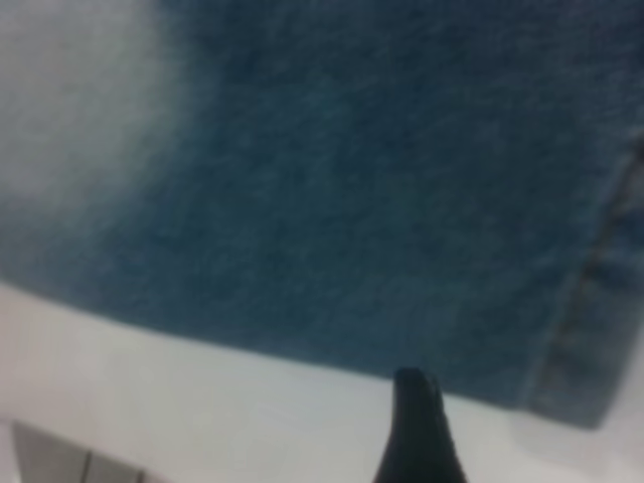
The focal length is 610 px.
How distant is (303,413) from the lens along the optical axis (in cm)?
24.4

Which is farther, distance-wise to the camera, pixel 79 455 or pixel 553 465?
pixel 79 455

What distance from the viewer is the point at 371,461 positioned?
0.235 metres

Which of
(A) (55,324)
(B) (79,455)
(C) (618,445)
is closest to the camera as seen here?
(C) (618,445)

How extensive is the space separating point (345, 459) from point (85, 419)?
14.0cm

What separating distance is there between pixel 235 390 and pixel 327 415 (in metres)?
0.043

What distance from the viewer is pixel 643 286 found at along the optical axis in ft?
0.553

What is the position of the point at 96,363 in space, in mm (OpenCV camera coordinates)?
(-104, 55, 291)

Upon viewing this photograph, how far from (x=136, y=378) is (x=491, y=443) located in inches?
6.32

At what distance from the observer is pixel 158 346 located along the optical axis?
0.890ft

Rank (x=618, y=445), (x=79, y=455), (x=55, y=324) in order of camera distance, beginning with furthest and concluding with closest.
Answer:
(x=79, y=455) → (x=55, y=324) → (x=618, y=445)

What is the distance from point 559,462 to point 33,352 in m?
0.245

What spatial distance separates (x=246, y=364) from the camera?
0.824 feet

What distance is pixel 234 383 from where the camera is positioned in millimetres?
257

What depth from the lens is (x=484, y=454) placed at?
0.697ft

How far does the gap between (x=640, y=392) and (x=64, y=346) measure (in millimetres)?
245

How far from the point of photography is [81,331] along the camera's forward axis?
0.290m

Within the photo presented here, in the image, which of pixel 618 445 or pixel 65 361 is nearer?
pixel 618 445

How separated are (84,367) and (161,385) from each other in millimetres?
45

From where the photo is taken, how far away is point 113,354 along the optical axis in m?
0.285

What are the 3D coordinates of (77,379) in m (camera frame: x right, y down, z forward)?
(-0.116, 0.065, 0.299)

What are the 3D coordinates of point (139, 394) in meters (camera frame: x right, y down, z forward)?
(-0.082, 0.069, 0.286)

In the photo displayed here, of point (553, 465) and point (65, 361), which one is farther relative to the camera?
point (65, 361)
